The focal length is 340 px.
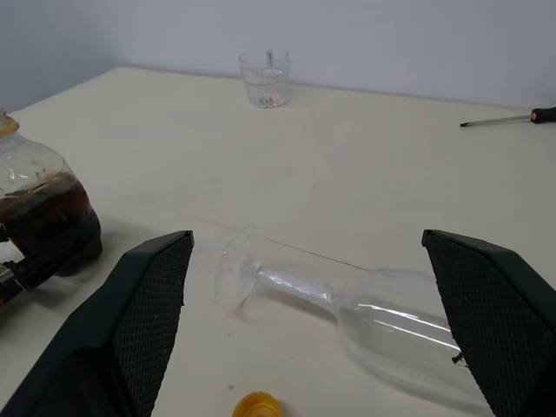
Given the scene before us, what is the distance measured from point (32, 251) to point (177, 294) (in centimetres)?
26.5

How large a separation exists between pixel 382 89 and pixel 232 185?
33.8cm

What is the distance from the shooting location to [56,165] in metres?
0.285

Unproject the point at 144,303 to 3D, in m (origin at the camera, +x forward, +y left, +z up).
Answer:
(0.068, 0.025, -0.019)

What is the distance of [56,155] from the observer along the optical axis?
293 millimetres

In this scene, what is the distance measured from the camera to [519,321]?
0.209 ft

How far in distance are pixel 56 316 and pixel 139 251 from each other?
26.9 cm

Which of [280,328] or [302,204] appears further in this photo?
[302,204]

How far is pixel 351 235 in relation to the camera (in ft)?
1.113

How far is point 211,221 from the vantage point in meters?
0.367

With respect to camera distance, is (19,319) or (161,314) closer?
(161,314)

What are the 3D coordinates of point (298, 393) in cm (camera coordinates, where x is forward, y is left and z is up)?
(22.8, -1.8, -12.4)

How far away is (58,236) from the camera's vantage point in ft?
0.969

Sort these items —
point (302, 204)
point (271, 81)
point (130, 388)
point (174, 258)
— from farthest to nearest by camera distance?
point (271, 81) → point (302, 204) → point (174, 258) → point (130, 388)

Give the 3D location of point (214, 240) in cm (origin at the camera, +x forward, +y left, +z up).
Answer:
(34.5, 5.8, -3.3)

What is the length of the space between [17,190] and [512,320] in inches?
12.33

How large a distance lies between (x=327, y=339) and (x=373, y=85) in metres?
0.469

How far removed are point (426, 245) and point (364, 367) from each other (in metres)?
0.172

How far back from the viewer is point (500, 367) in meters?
0.069

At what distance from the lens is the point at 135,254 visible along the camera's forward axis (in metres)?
0.076

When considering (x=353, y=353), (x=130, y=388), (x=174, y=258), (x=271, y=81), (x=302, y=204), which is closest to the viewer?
(x=130, y=388)

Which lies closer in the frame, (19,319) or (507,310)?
(507,310)

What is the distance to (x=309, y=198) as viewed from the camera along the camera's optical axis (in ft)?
1.269
